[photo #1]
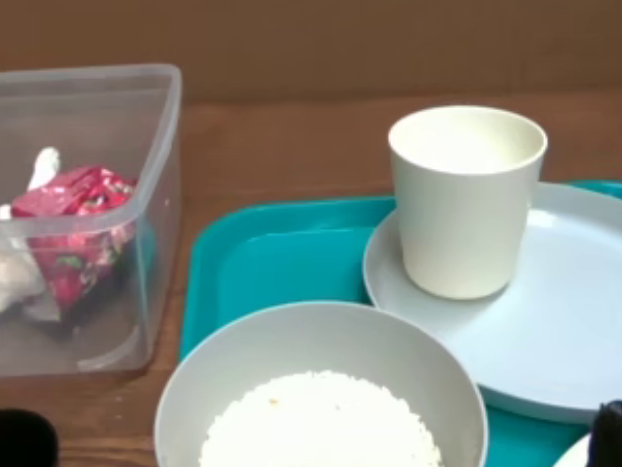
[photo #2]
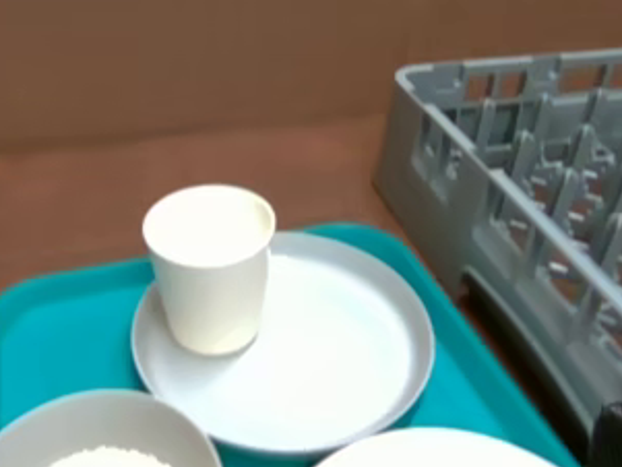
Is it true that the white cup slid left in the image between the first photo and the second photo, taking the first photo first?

yes

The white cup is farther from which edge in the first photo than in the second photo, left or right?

left

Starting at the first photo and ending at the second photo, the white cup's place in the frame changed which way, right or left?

left

